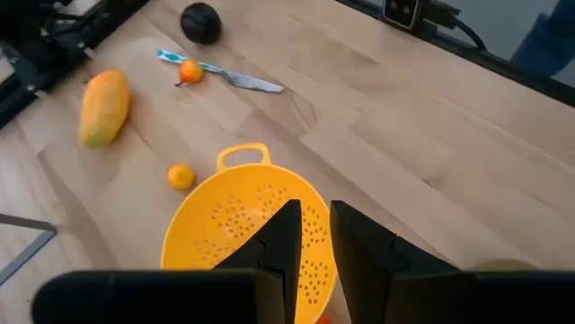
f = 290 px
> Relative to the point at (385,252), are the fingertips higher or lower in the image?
The fingertips are higher in the image.
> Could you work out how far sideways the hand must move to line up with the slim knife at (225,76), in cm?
10.1 cm left to line up with the slim knife at (225,76).
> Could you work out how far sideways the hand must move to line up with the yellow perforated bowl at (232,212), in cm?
6.9 cm left to line up with the yellow perforated bowl at (232,212).
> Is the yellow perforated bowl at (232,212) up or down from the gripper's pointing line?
To aim directly at the yellow perforated bowl at (232,212), the end effector must shift, in its own frame, down.
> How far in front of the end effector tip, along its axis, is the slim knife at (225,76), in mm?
327 mm forward.
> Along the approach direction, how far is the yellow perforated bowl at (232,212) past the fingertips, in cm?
16.3 cm ahead.
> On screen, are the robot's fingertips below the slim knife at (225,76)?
Yes.
